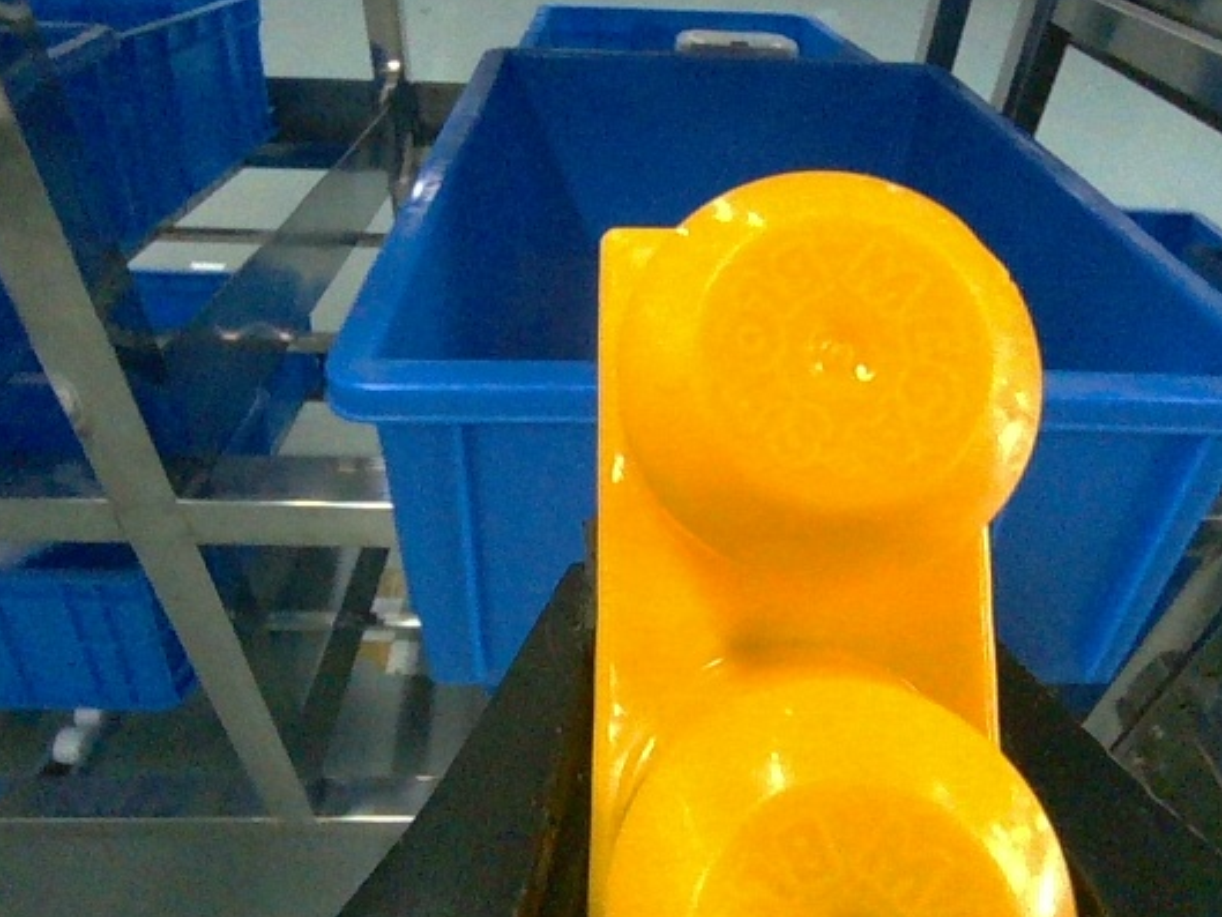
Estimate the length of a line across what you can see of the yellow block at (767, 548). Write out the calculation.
Actual size ≈ 3.0 cm
Edges: (599, 548), (989, 548)
Apparent size = 989 - 599 = 390 px
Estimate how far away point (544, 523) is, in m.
0.352
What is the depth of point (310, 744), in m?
0.817
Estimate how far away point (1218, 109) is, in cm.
75.0
